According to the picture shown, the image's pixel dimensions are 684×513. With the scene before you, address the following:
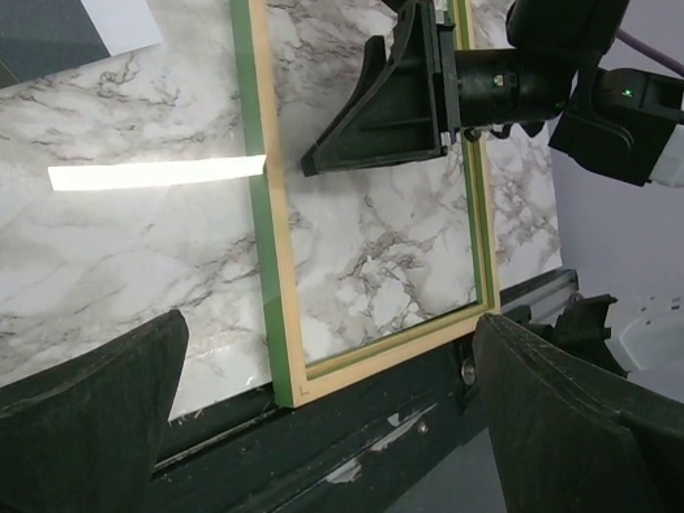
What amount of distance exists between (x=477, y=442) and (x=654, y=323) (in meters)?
0.230

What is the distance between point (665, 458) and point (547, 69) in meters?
0.350

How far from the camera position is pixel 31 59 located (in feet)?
0.847

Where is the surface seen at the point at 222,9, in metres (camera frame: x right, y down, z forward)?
(-0.082, -0.169, 0.350)

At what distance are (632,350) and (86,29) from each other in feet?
1.711

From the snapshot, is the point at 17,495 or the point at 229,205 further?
the point at 229,205

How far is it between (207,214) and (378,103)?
13.3cm

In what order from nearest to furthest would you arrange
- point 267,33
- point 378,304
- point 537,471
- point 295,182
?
point 537,471 < point 267,33 < point 295,182 < point 378,304

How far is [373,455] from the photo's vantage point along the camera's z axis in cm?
43.9

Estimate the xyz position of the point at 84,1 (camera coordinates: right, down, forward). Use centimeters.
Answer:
(-14.0, -13.8, 27.9)

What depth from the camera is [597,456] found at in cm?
7.5

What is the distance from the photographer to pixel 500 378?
0.121 meters

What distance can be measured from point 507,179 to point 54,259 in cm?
56.9

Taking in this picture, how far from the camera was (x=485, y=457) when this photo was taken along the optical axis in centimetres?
58.8

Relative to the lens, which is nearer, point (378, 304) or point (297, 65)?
point (297, 65)

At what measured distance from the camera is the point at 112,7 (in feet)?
0.956

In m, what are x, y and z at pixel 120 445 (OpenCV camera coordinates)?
(-0.046, 0.039, 0.106)

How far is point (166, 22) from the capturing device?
318 mm

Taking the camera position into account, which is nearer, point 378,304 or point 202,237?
point 202,237

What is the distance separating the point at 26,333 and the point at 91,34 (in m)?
0.163

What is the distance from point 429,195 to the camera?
0.533 m

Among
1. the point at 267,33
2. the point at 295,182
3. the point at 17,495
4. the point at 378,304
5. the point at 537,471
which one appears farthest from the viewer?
the point at 378,304

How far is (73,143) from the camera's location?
0.274m
